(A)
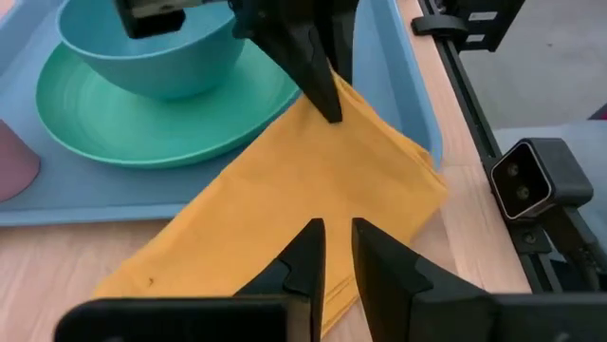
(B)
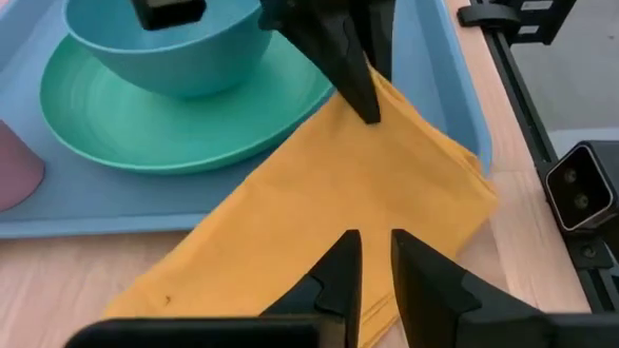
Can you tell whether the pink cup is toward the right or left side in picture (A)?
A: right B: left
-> B
